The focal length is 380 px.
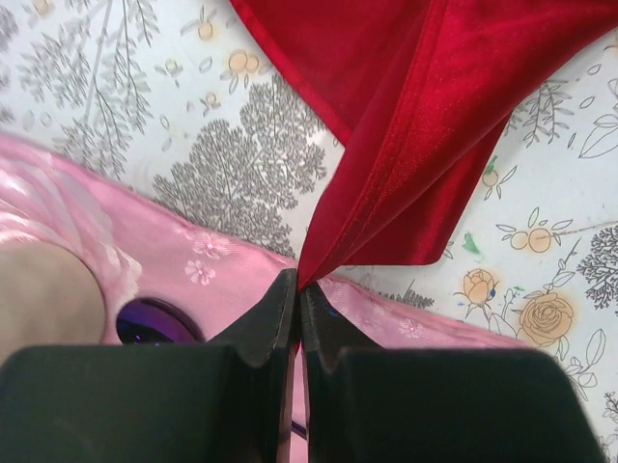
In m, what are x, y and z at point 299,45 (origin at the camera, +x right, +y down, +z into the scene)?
(-0.001, -0.097, 0.193)

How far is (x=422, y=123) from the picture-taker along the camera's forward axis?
0.14m

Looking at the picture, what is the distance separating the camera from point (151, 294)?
0.22m

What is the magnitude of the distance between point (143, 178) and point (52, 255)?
6.4 centimetres

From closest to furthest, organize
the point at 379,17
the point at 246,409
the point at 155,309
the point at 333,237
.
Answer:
1. the point at 246,409
2. the point at 333,237
3. the point at 379,17
4. the point at 155,309

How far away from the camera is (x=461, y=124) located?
145 millimetres

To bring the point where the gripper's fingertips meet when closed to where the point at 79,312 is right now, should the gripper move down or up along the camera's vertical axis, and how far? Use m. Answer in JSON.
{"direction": "down", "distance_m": 0.024}

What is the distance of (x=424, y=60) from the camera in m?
0.14

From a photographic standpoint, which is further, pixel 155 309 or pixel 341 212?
pixel 155 309

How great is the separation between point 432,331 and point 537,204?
8.5cm

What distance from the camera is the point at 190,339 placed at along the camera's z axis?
21.3 centimetres

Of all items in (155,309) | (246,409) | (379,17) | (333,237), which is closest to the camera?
(246,409)

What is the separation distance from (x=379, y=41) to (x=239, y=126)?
0.273ft

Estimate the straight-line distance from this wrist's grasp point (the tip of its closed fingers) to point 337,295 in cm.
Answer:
5.4

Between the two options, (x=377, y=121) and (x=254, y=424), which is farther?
(x=377, y=121)

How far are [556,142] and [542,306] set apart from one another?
8.6 centimetres

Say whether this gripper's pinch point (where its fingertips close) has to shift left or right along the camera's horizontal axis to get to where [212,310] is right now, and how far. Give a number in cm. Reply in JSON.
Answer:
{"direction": "left", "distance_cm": 4.9}

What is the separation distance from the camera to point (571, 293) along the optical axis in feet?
0.65

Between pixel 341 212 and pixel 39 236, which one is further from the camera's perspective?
pixel 39 236

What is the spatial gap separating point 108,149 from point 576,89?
24.9cm

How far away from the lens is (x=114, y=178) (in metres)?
0.22

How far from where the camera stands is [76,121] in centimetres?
21.6

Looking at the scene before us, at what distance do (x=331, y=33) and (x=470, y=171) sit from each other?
98mm

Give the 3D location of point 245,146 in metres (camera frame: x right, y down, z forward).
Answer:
(-0.030, -0.049, 0.207)

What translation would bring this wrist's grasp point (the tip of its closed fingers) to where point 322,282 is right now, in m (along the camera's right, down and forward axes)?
(0.012, 0.007, 0.048)

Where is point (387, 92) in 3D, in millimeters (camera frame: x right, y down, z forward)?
(33, -55, 145)

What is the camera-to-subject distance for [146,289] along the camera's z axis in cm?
21.8
